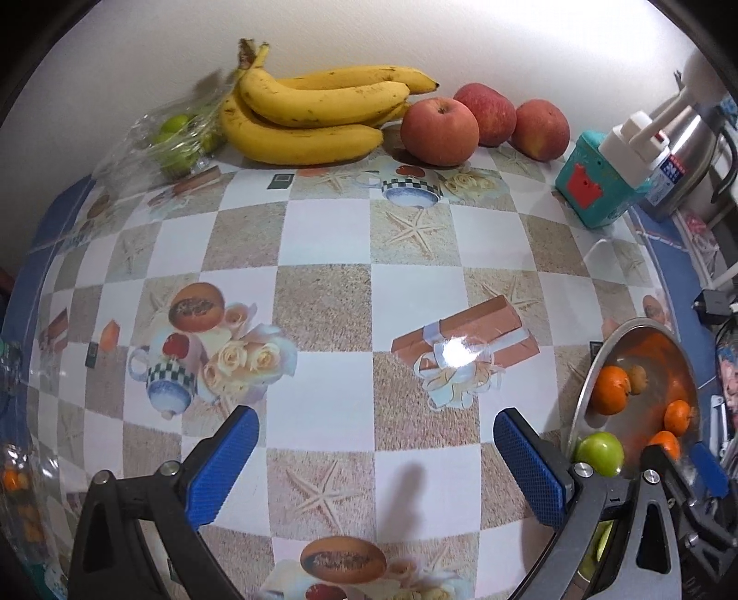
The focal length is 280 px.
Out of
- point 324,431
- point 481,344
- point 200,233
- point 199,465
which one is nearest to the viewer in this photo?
point 199,465

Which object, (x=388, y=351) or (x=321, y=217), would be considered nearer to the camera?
(x=388, y=351)

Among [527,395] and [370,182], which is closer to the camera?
[527,395]

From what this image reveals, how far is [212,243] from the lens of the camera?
19.8 cm

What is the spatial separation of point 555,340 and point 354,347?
14.9 centimetres

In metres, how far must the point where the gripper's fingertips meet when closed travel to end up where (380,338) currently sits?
0.056

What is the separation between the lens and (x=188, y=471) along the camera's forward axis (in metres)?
0.062

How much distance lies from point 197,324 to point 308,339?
8.7 cm

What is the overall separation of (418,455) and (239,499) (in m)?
0.118

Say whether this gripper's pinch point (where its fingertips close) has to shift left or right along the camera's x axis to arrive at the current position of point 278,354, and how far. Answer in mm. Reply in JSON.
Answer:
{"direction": "left", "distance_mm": 61}

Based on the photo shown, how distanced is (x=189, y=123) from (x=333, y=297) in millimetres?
276

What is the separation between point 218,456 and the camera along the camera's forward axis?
0.074 metres

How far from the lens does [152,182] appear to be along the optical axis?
0.758ft

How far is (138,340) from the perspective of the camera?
0.170 metres

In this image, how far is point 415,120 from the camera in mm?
197

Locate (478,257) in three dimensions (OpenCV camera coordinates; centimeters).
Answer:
(7.9, -5.2, 20.1)

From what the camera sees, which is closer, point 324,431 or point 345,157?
point 324,431

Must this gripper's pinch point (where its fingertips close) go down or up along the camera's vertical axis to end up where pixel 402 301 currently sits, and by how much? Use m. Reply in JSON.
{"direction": "up", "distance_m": 0.050}

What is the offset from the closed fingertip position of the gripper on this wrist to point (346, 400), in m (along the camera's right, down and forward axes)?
(-0.016, 0.011, 0.036)

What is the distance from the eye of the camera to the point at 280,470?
5.91 inches

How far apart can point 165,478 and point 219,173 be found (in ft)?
0.929

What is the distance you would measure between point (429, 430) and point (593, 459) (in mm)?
104

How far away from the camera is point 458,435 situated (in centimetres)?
16.1

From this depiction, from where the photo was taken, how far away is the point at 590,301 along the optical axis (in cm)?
19.4

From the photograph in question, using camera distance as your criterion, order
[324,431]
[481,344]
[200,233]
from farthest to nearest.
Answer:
[200,233] > [481,344] > [324,431]

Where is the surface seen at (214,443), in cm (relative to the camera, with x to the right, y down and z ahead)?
(-5.3, 3.9, 7.8)

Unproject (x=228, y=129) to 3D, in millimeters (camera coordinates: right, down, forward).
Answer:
(-142, -190, 200)
